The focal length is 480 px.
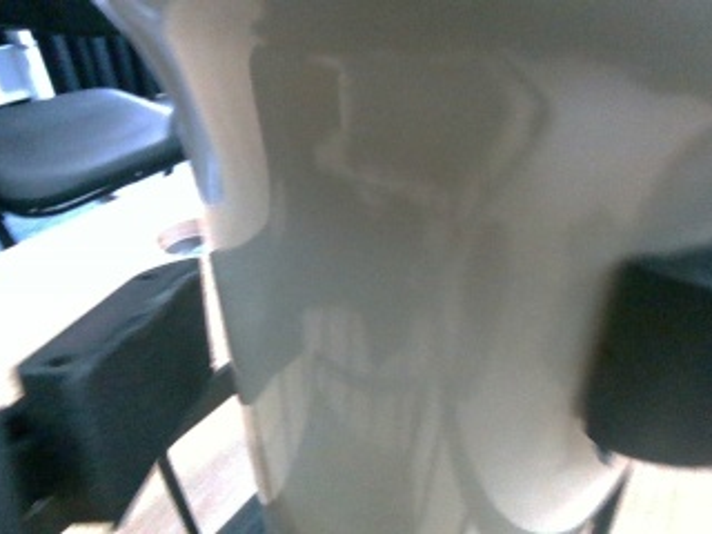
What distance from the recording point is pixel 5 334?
27.3cm

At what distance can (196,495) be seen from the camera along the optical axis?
202 millimetres

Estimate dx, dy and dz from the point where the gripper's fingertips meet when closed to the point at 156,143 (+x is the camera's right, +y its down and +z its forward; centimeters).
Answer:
(-37.0, -22.8, 76.9)

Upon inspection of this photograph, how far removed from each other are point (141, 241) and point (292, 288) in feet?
1.036

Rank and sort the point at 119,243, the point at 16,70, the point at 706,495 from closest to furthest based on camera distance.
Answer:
the point at 706,495 → the point at 119,243 → the point at 16,70

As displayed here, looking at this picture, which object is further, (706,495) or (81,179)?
(81,179)

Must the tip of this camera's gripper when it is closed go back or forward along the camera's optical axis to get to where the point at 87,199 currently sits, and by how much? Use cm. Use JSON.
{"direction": "forward", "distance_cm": 70.5}

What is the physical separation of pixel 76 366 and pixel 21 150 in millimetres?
970

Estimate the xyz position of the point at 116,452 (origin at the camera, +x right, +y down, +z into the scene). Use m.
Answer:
(-0.033, 0.025, 0.068)

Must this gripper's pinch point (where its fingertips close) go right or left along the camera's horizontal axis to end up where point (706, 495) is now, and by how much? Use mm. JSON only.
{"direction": "right", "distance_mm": 132}

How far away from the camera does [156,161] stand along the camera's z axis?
0.878 m

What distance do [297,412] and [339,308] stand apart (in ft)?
0.079

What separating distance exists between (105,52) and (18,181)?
142.6 cm

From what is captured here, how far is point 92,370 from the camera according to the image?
64 mm

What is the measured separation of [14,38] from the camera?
5.071ft

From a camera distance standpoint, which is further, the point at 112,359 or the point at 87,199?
the point at 87,199

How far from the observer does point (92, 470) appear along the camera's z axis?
0.212 ft

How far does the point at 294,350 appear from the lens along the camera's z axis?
0.067 metres

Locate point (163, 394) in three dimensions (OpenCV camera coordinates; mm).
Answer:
(-30, 20, 76)

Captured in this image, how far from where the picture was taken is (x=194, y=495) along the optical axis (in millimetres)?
202

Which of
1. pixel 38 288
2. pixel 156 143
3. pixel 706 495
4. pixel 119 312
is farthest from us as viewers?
pixel 156 143

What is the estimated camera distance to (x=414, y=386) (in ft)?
0.206

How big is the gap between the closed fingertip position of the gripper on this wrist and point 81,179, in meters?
0.841

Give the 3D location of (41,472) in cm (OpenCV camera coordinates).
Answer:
(-4.1, 2.7, 6.5)

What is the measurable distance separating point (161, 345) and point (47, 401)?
0.017 meters

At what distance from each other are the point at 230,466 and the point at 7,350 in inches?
5.74

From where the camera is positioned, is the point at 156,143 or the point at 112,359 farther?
the point at 156,143
